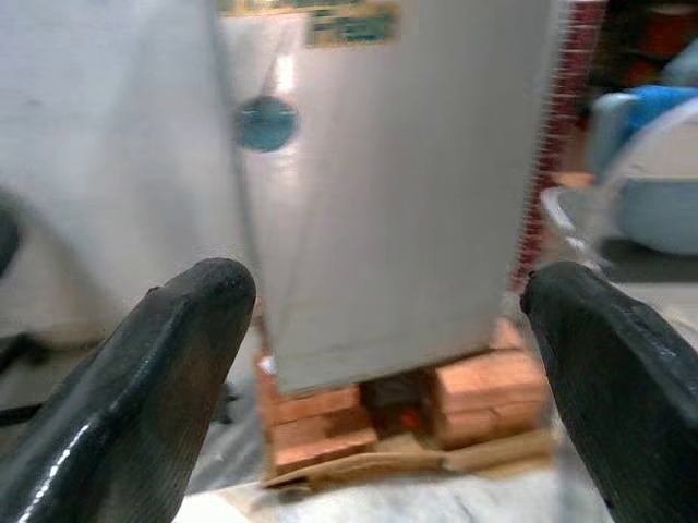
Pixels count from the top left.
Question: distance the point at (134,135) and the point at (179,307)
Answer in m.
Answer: 1.007

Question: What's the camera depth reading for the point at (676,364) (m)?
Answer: 0.062

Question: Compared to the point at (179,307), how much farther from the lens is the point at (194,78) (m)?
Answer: 0.840

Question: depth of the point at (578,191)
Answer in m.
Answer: 1.007

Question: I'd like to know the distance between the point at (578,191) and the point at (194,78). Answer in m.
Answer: 0.876

